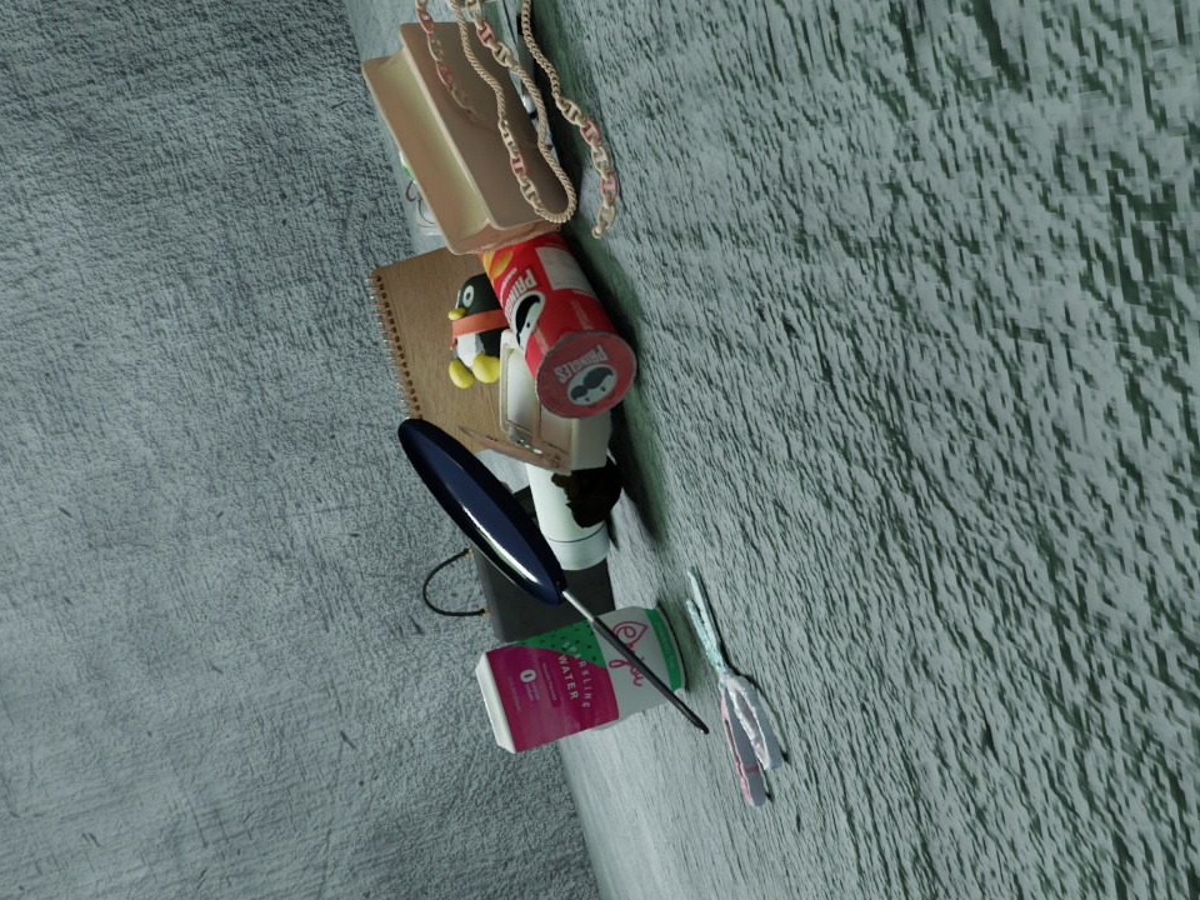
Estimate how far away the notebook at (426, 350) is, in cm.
118.2
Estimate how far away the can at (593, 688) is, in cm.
98.0
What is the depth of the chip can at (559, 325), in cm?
86.7
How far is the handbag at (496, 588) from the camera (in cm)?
124.2
